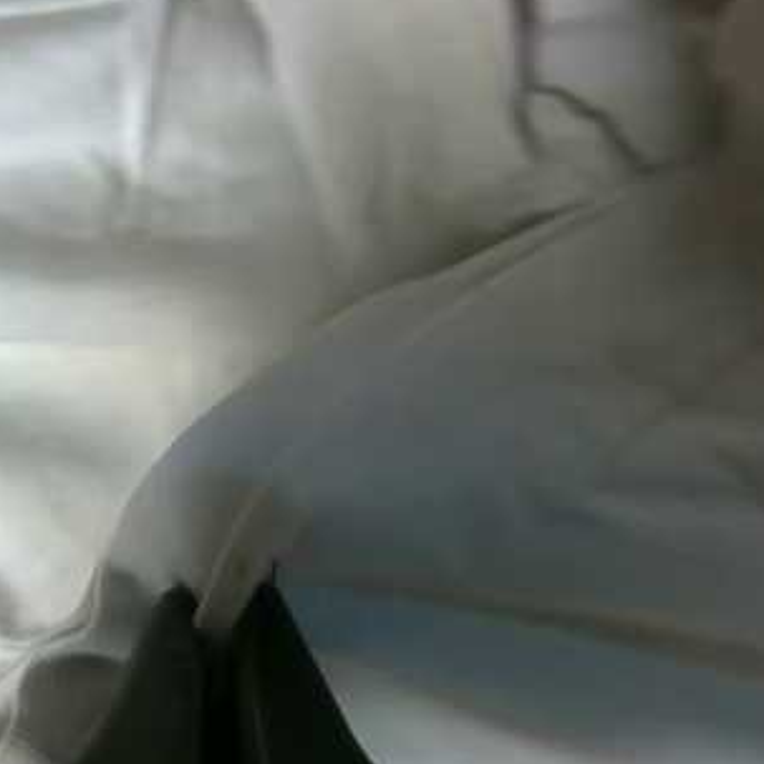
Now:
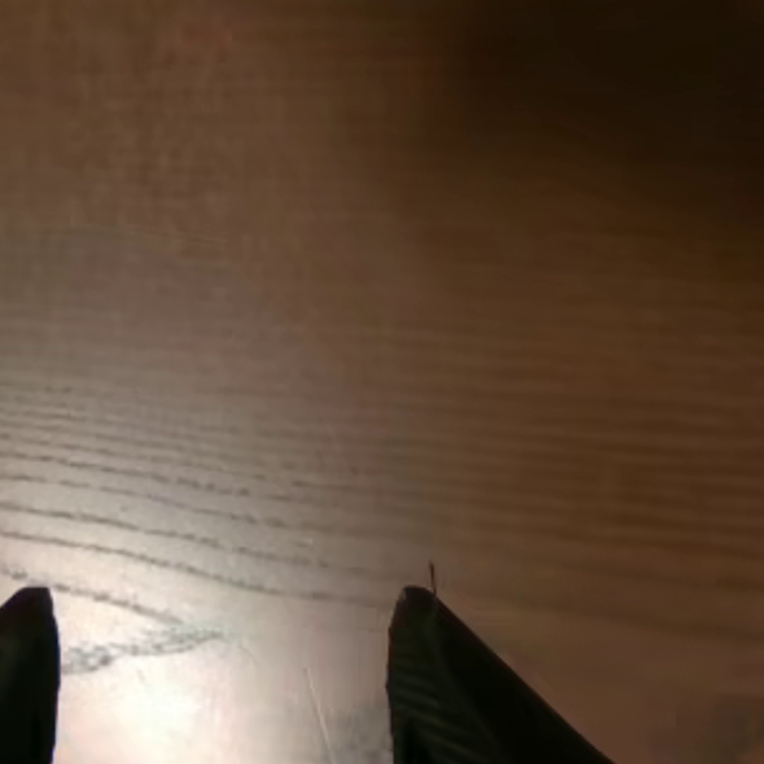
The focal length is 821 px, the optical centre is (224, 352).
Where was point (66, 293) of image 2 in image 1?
out of view
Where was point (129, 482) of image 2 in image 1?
out of view
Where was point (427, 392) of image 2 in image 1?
out of view
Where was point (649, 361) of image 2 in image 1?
out of view
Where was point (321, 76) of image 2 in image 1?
out of view
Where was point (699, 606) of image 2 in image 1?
out of view
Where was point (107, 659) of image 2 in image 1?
out of view
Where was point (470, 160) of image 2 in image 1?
out of view
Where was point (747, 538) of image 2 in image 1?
out of view
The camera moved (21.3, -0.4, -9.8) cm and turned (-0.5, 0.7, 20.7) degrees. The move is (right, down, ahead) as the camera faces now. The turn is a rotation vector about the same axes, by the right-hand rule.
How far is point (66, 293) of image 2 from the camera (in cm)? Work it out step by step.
Match in image 1: out of view, so can't triangulate
Estimated depth ≈ 22.7 cm
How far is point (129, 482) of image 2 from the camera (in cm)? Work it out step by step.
Match in image 1: out of view, so can't triangulate
Estimated depth ≈ 23.2 cm
